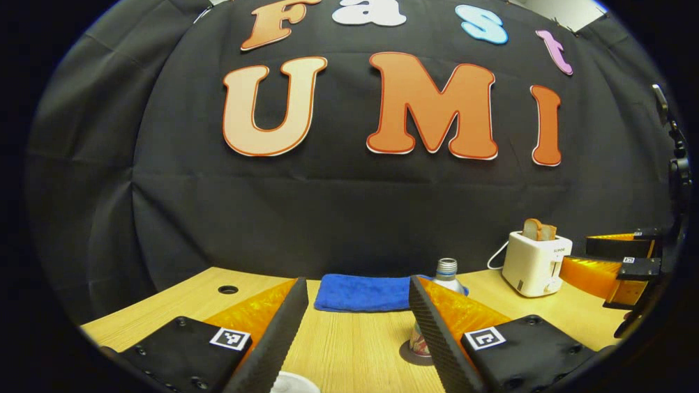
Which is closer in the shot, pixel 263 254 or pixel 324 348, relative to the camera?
pixel 324 348

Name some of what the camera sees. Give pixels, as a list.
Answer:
- bench (354, 364)

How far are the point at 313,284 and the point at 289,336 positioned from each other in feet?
1.835

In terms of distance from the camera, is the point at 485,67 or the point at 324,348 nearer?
the point at 324,348

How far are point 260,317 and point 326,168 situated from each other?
49.9 centimetres

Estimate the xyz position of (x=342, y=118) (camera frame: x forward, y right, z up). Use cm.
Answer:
(54.1, -1.8, 22.4)

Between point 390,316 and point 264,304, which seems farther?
point 390,316

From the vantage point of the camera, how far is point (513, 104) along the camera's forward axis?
1.559 ft

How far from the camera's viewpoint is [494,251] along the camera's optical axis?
0.566 meters

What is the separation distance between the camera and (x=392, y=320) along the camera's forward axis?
408mm

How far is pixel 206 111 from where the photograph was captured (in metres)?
0.542

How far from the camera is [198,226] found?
1.963 ft

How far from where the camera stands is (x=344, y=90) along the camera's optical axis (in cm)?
52.8

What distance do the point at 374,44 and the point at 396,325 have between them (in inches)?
31.31

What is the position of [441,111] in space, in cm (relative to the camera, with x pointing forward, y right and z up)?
(50.1, 23.2, 24.4)

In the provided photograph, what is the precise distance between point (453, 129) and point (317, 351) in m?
0.627

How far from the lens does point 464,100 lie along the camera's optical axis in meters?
0.487

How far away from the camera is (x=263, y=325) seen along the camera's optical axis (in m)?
0.083
